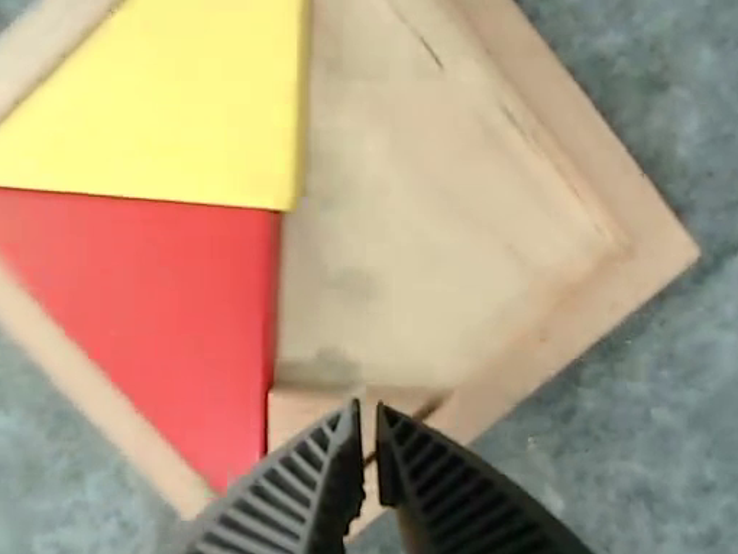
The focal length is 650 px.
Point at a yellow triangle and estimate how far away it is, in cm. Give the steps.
Pixel: (177, 104)
Opposite edges: (39, 88), (302, 99)
Size in the image = √((302 − 39)² + (99 − 88)²) = 263 px
Actual size ≈ 5.2 cm
Distance = focal length × actual size ÷ size in the image = 650 × 5.2 ÷ 263 = 12.9 cm
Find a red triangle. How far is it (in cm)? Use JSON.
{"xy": [157, 285], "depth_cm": 13.5}
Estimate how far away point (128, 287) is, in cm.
13.5
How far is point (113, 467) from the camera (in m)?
0.15
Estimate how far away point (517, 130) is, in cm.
13.5
